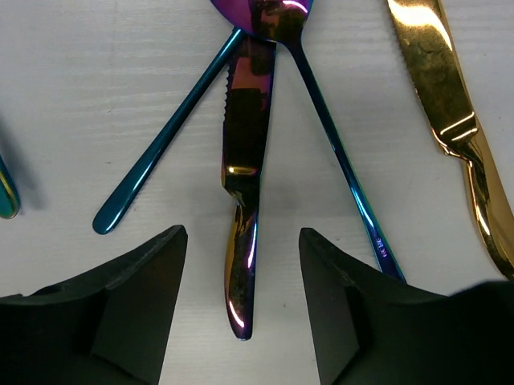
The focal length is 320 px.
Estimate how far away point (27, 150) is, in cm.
14.4
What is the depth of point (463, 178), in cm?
15.2
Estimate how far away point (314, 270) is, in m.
0.112
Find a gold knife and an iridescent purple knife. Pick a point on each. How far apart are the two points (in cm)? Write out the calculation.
Gold knife: pixel (458, 120), depth ≈ 13.8 cm
Iridescent purple knife: pixel (242, 201), depth ≈ 15.3 cm
Offset across the image ≈ 10.3 cm
Depth offset = 15.3 - 13.8 = 1.5 cm
Distance = √(offset across the image² + depth offset²) = √(10.3² + 1.5²) = 10.4 cm
